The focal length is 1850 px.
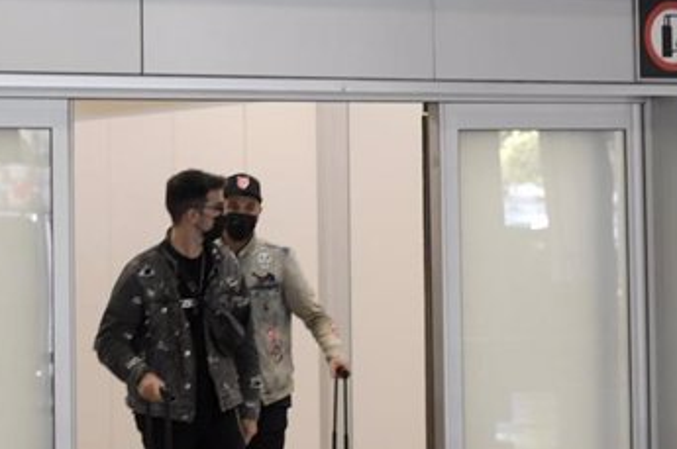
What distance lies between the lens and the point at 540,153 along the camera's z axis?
22.9 ft

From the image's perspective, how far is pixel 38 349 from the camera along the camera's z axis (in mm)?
6245

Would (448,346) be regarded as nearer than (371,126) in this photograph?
Yes

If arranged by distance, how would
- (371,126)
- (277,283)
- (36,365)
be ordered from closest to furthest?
(36,365) < (277,283) < (371,126)

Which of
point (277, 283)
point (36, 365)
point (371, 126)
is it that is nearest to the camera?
point (36, 365)

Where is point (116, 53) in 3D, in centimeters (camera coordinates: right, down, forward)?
(-73, -57, 615)

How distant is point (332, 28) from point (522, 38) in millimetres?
731

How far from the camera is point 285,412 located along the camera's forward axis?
752 cm

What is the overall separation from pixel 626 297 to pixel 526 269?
16.7 inches

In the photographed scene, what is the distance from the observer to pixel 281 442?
7513mm

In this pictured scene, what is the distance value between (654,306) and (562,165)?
0.65 meters

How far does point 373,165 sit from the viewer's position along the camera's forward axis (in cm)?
975

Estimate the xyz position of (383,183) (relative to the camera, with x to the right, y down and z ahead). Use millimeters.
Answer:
(238, -217, 9766)

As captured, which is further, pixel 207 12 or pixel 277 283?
pixel 277 283

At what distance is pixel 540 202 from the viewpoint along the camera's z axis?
6993 mm

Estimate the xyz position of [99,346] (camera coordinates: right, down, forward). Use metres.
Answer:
(-0.86, 0.44, 6.74)

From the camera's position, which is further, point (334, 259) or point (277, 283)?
point (334, 259)

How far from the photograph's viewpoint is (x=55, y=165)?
624 cm

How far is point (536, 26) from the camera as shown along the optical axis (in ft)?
21.9

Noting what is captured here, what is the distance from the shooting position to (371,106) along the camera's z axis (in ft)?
31.7

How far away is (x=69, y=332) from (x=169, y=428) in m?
0.67

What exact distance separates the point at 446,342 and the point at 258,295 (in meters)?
1.07

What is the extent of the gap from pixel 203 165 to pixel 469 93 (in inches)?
162
